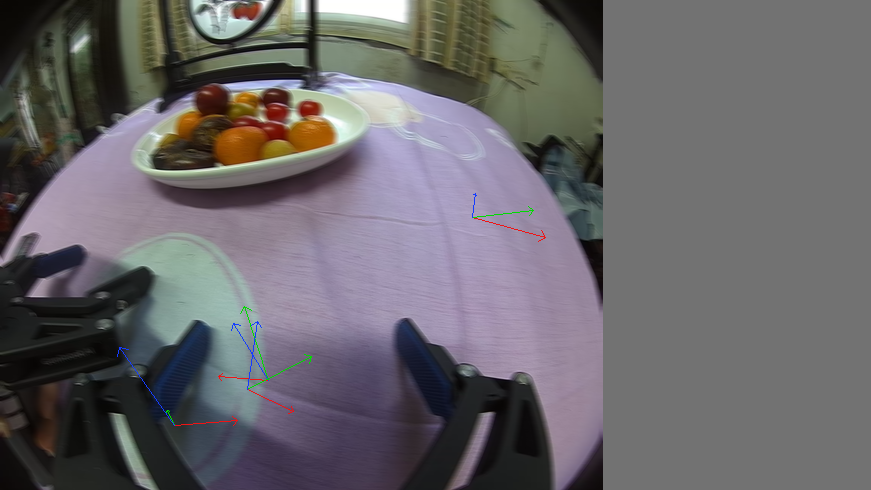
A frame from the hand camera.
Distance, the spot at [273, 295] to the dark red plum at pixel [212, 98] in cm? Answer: 20.6
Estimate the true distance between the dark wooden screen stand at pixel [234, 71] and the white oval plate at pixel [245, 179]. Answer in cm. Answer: 42.3
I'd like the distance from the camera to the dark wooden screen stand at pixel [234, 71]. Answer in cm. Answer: 36.7
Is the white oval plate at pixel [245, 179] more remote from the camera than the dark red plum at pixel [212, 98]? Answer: Nope
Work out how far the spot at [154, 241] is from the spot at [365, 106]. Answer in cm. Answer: 34.4
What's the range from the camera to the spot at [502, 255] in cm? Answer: 13.6
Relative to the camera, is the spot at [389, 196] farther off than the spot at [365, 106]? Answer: Nope
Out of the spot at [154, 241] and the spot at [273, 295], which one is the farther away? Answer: spot at [154, 241]
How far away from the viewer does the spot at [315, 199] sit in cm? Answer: 17.2
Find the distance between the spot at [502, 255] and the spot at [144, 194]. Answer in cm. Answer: 32.7
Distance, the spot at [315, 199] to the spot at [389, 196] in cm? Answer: 6.2
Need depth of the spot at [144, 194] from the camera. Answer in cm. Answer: 18.5
